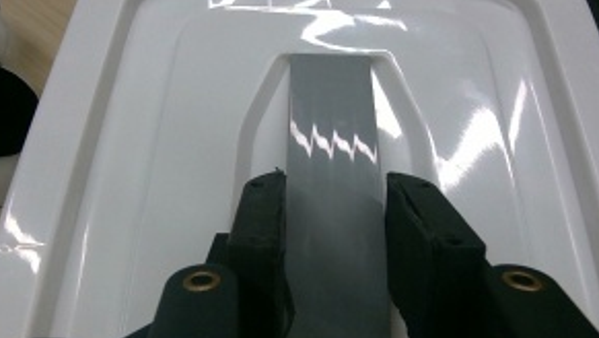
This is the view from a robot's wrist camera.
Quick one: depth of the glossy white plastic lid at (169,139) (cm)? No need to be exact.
18 cm
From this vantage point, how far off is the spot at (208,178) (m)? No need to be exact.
0.17 m
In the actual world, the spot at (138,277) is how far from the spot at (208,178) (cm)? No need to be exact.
4 cm
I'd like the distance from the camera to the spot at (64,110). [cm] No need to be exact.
18 cm
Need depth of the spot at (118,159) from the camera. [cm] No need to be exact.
18 cm
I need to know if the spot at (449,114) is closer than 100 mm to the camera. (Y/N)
N
